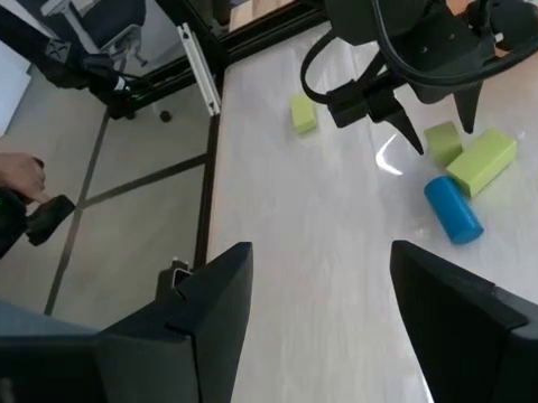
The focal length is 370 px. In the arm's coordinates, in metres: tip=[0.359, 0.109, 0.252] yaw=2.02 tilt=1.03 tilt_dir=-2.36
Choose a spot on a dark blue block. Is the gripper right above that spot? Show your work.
Dark blue block: at (448, 202)
Where the gripper would land: (456, 374)
Offset right in the image ≈ 0.029 m (measured parallel to the ground, though from here the point appears left of the landing spot)
Offset up in the image ≈ 0.140 m
Image right, in the arm's axes = (cos(yaw), sin(yaw)) = (cos(2.02), sin(2.02)) = (-0.434, 0.901)
Image up, in the arm's axes = (-sin(yaw), cos(yaw)) = (-0.901, -0.434)
Move = offset right × image right + offset up × image up = 0.029 × (-0.434, 0.901) + 0.140 × (-0.901, -0.434) = (-0.139, -0.035) m
Target = tip + move = (0.359, 0.109) + (-0.139, -0.035) = (0.220, 0.074) m
Distance to move = √((-0.139)² + (-0.035)²) = 0.143 m
Lined up (within 0.02 m)? 0.143 ≥ 0.02, so no
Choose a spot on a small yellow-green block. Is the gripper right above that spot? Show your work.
Small yellow-green block: at (441, 134)
Where the gripper would land: (456, 374)
Offset right in the image ≈ 0.038 m (measured parallel to the ground, though from here the point appears left of the landing spot)
Offset up in the image ≈ 0.217 m
Image right, in the arm's axes = (cos(yaw), sin(yaw)) = (cos(2.02), sin(2.02)) = (-0.434, 0.901)
Image up, in the arm's axes = (-sin(yaw), cos(yaw)) = (-0.901, -0.434)
Move = offset right × image right + offset up × image up = 0.038 × (-0.434, 0.901) + 0.217 × (-0.901, -0.434) = (-0.212, -0.060) m
Target = tip + move = (0.359, 0.109) + (-0.212, -0.060) = (0.147, 0.049) m
Distance to move = √((-0.212)² + (-0.060)²) = 0.220 m
Lined up (within 0.02 m)? 0.220 ≥ 0.02, so no
